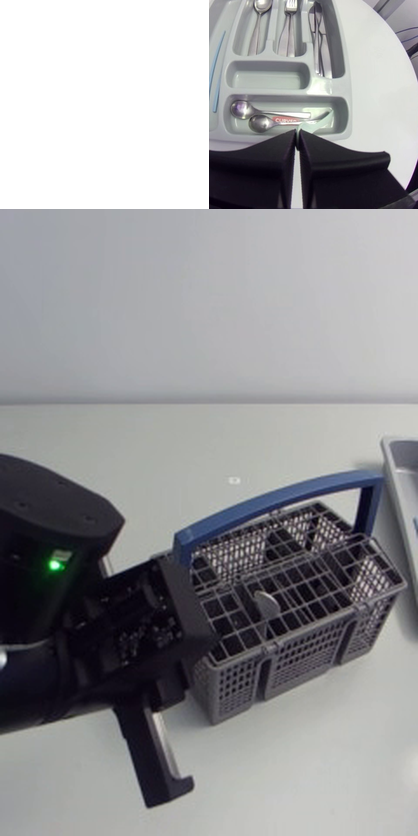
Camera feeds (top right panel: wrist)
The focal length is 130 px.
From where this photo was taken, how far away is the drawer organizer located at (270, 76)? 8.1 in.
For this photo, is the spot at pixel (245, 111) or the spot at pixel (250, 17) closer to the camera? The spot at pixel (245, 111).
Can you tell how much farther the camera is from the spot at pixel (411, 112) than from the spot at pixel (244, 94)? 5.7 in.
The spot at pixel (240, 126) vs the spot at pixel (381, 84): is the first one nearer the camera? Yes.
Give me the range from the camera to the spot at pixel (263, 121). 7.7 in.
